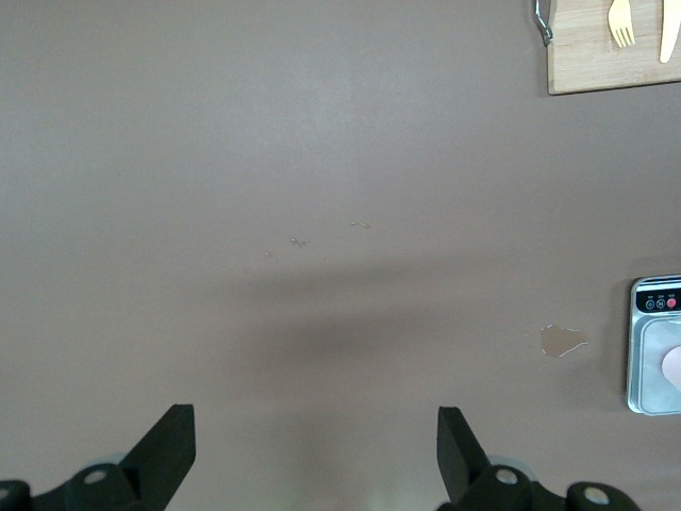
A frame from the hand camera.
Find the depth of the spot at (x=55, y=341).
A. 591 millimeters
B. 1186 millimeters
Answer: A
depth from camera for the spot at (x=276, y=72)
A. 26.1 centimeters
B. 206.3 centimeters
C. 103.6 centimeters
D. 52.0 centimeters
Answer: D
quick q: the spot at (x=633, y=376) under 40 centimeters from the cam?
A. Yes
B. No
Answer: B
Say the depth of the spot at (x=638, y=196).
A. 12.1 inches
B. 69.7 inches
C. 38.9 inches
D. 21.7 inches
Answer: D
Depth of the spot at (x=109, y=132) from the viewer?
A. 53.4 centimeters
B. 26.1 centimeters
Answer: A
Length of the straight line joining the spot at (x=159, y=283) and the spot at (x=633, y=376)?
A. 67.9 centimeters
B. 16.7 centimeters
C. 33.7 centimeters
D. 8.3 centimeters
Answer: A
